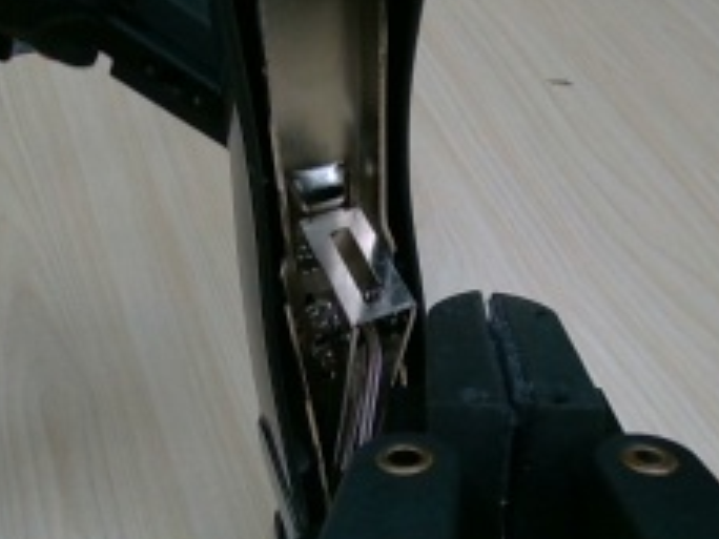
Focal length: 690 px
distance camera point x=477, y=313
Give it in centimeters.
That's 10.0 centimeters.
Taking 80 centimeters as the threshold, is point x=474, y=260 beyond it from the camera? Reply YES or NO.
NO
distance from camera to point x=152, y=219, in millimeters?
I'd say 334 millimeters.
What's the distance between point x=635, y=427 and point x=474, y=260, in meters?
I get 0.108 meters.
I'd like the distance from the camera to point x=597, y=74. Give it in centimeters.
Point x=597, y=74 sits about 42.2 centimeters away.
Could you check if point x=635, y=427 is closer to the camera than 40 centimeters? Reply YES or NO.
YES
